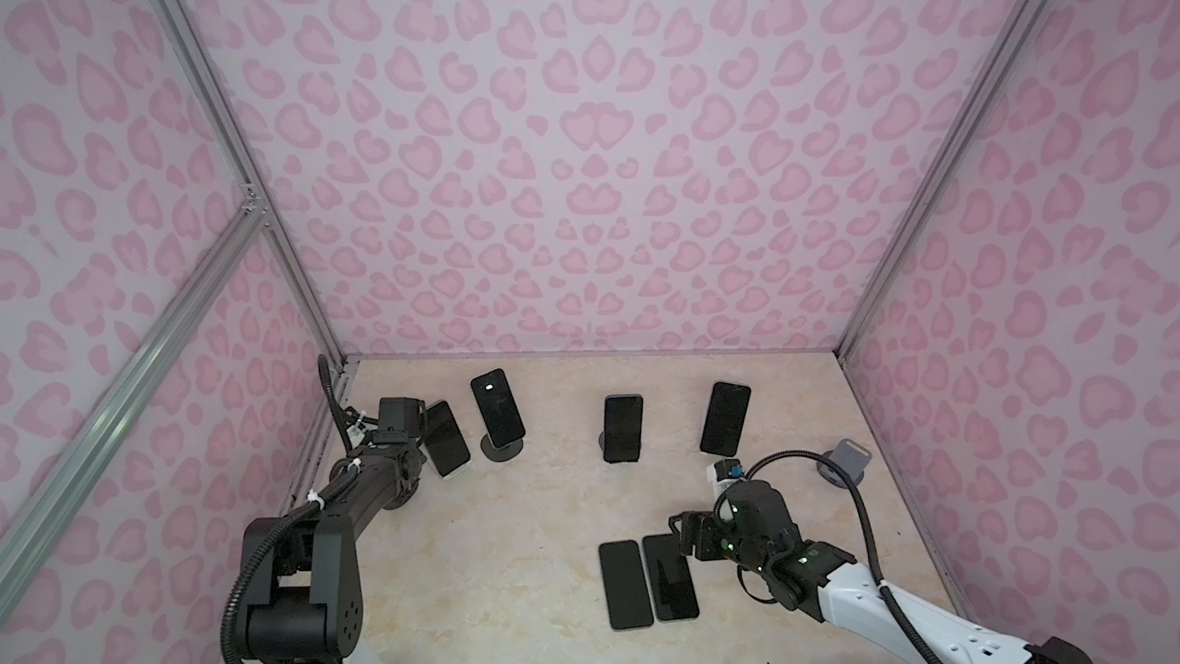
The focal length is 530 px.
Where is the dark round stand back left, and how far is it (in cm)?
(504, 454), 104.4 cm
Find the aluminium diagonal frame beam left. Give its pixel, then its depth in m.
(246, 223), 0.881 m
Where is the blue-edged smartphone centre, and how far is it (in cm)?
(623, 413), 97.6 cm
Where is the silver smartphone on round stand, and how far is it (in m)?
(492, 392), 0.974 m
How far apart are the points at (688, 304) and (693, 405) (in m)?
0.223
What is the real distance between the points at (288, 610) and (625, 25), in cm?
86.7
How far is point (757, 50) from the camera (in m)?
0.811
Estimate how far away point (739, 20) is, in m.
0.780
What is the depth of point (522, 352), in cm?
125.9
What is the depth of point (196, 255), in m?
0.811
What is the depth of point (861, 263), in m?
1.091
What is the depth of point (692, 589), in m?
0.876
